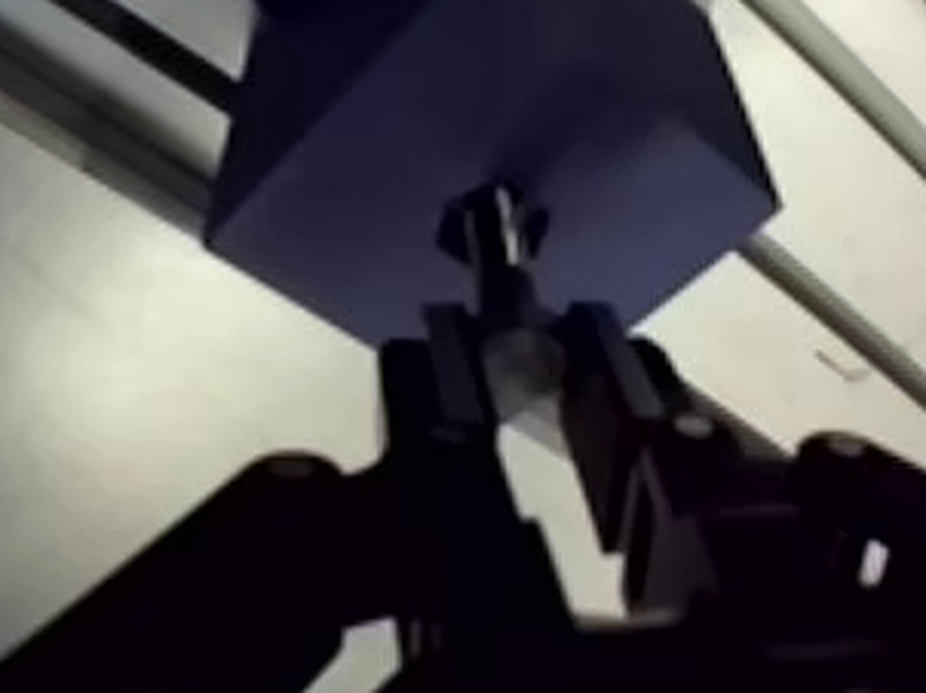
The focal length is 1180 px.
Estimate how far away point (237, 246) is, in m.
0.21
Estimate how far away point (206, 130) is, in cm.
28.1
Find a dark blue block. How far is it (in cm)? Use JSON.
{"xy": [485, 53], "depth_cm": 18.2}
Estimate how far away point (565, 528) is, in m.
0.35
